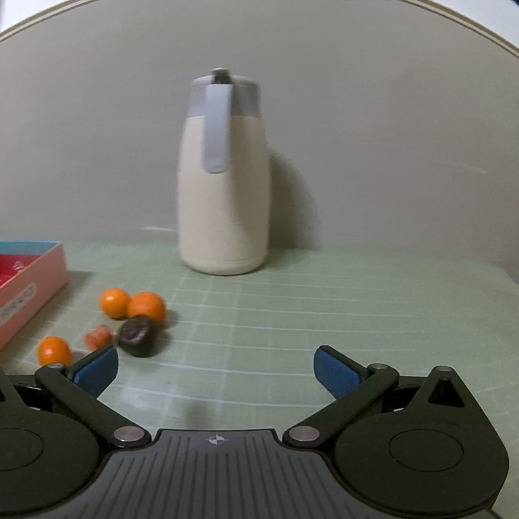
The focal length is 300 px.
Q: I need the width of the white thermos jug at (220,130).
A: I'd put it at 12.0 centimeters.
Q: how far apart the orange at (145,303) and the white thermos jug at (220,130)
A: 19.4 centimeters or so.
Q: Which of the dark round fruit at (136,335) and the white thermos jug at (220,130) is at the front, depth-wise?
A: The dark round fruit is nearer.
